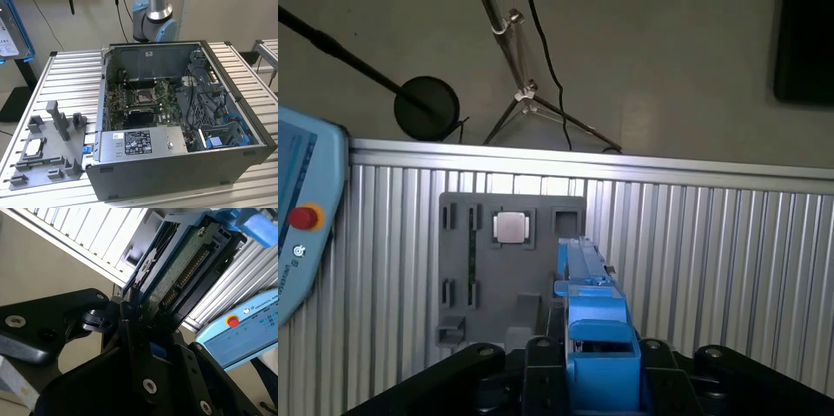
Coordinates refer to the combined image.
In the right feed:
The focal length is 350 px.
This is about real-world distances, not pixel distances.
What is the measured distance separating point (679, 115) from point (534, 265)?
3.391 ft

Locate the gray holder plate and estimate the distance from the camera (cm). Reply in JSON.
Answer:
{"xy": [513, 261], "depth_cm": 48.1}

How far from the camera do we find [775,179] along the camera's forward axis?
48.9 cm

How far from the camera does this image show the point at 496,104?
1.266 meters

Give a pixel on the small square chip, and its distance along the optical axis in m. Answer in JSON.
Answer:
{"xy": [511, 227], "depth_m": 0.468}

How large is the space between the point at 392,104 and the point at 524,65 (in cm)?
50.6

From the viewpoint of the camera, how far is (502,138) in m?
1.241

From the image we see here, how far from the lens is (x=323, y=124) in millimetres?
435

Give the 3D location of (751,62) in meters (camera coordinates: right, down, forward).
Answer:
(0.732, -0.567, 1.276)

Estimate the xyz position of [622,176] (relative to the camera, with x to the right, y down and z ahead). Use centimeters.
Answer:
(9.4, -5.2, 48.7)

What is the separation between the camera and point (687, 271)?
49.5 cm

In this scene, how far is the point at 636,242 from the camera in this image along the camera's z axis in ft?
1.615

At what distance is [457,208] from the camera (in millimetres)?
473

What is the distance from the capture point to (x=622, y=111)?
4.186 feet

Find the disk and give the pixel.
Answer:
(584, 265)

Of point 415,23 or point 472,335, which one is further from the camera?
point 415,23

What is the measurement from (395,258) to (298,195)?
0.481 feet

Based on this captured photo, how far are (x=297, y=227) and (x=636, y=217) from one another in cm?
44.8

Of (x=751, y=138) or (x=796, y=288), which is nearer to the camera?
(x=796, y=288)
